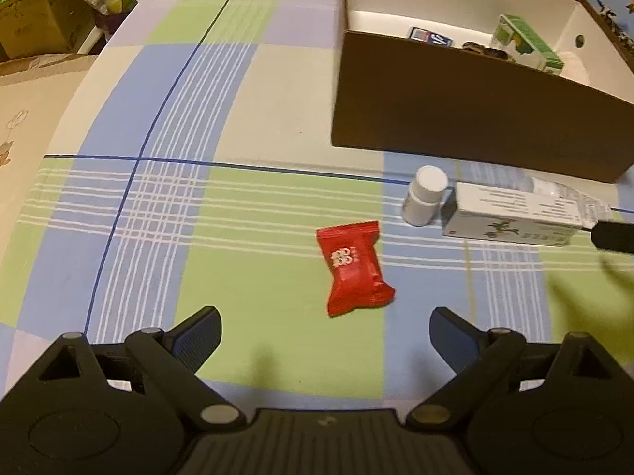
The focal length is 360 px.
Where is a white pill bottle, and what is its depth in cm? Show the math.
Pixel: (425, 201)
Edges: (407, 190), (444, 203)
Apparent span = √((444 - 407)² + (203 - 190)²) = 39 px
Physical span ≈ 3.0 cm
Distance from the camera = focal length × physical span / apparent span = 360 × 3.0 / 39 = 27.7 cm
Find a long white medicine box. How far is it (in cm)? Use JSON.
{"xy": [512, 213], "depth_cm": 25.5}
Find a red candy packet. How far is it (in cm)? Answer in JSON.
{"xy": [353, 273], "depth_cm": 24.0}
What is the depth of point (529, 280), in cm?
27.1
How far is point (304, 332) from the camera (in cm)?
24.0
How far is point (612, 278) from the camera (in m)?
0.276
